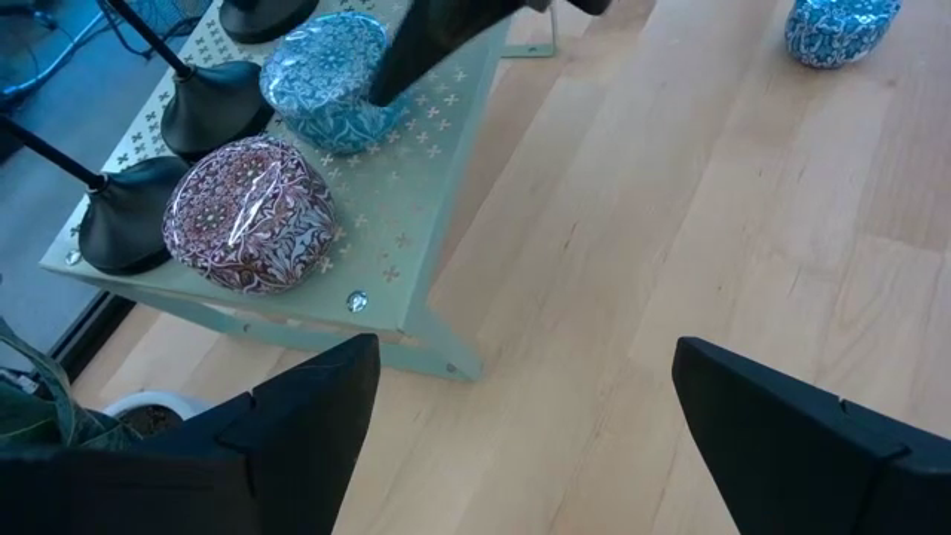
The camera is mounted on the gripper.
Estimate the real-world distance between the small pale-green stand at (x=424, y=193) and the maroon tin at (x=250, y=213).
3 inches.
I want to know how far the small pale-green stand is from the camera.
9 inches.
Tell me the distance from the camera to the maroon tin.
7 inches.
